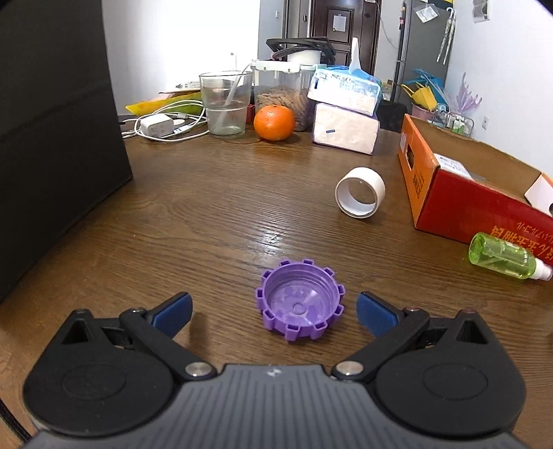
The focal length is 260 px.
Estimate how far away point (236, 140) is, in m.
0.389
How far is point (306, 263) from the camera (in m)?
0.174
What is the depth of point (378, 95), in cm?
31.0
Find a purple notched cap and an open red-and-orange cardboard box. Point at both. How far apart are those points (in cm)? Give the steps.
Purple notched cap: pixel (300, 308), depth ≈ 15.4 cm
Open red-and-orange cardboard box: pixel (460, 204), depth ≈ 19.7 cm
Offset across the image ≈ 17.4 cm
Depth offset = 19.7 − 15.4 = 4.3 cm
Straight-line distance = √(offset across the image² + depth offset²) = √(17.4² + 4.3²) = 17.9 cm
